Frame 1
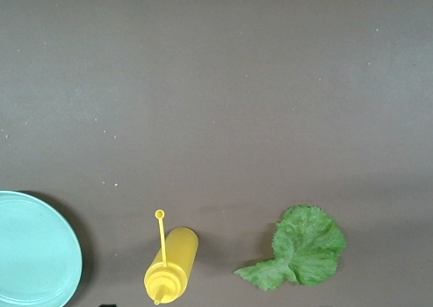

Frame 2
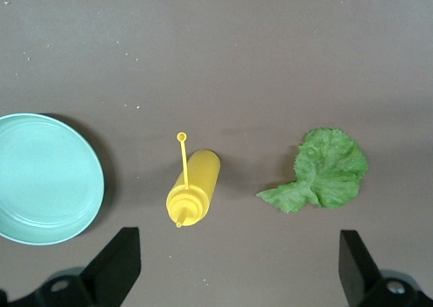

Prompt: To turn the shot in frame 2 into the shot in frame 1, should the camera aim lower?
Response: No.

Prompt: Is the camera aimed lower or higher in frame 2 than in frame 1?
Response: Lower.

